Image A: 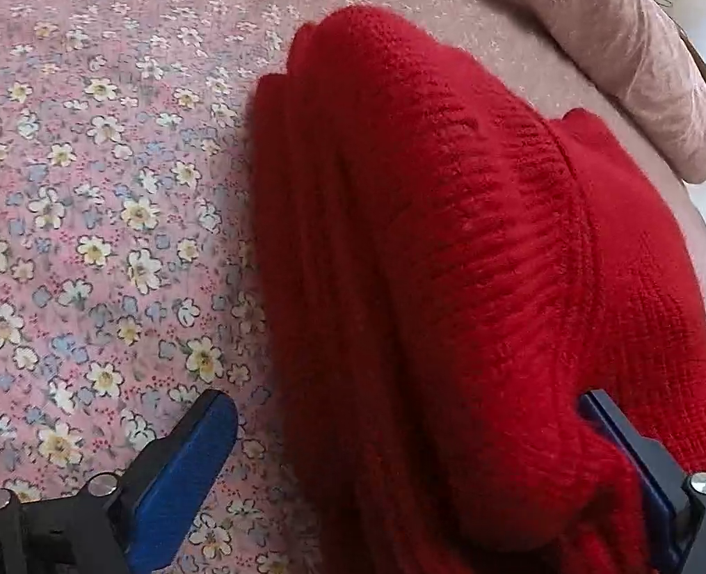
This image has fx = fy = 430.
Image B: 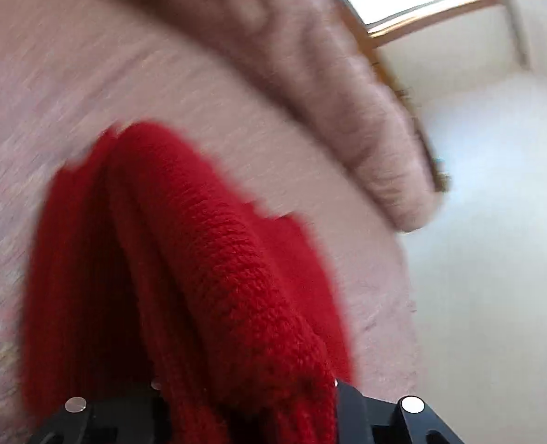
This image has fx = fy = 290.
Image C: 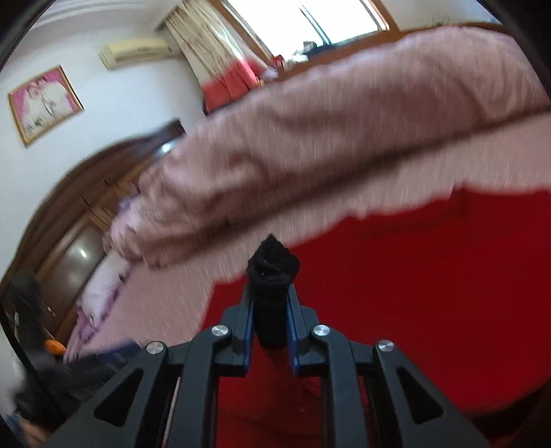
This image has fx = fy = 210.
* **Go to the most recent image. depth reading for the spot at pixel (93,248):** 88.2 cm
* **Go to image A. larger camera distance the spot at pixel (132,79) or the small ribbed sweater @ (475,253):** the spot at pixel (132,79)
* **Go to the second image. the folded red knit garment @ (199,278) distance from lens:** 7.7 cm
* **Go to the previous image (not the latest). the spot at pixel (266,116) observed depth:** 43.8 cm
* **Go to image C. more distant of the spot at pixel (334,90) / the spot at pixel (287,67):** the spot at pixel (287,67)
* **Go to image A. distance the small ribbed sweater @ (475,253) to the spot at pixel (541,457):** 4.4 cm
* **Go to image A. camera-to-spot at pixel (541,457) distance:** 7.2 cm
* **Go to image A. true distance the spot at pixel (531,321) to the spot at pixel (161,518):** 8.9 cm
